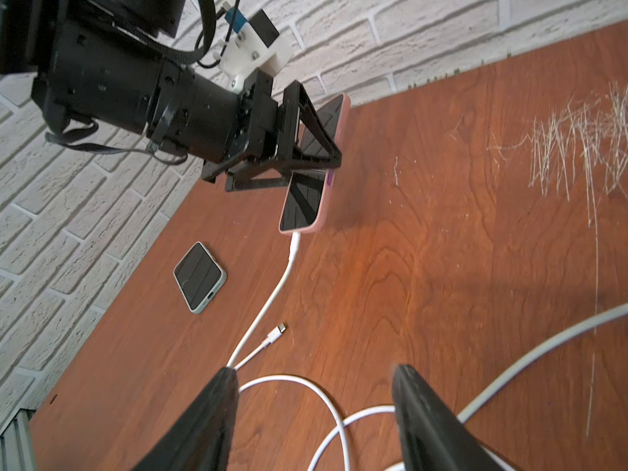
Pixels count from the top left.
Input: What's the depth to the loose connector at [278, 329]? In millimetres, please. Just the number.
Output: 311
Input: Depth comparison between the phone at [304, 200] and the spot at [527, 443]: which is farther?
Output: phone at [304, 200]
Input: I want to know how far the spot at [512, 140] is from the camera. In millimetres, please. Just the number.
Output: 284
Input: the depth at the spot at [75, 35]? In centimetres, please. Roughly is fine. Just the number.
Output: 15
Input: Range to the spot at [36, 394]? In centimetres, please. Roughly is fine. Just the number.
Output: 57
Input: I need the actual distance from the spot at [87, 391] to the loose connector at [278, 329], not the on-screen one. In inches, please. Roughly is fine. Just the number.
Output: 16
